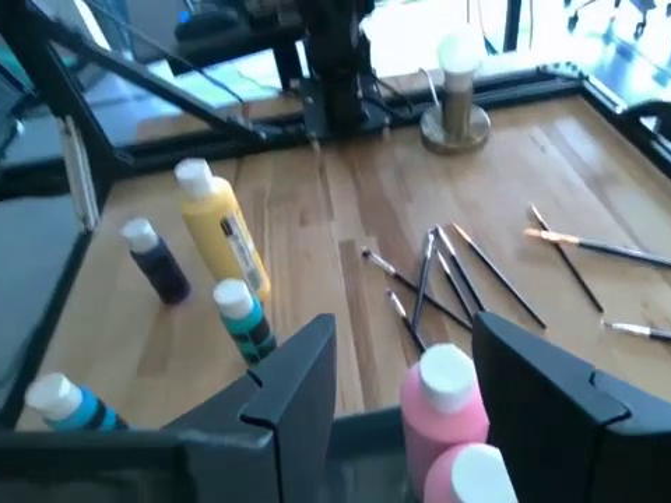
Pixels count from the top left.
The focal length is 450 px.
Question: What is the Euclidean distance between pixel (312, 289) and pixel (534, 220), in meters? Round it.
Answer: Approximately 0.26 meters.

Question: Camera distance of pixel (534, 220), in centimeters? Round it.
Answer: Approximately 50 centimeters.

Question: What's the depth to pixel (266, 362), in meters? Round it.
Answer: Approximately 0.08 meters.

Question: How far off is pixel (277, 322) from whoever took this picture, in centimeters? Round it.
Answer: Approximately 47 centimeters.

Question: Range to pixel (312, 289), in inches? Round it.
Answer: Approximately 19 inches.

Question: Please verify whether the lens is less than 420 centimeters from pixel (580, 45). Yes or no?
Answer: Yes.

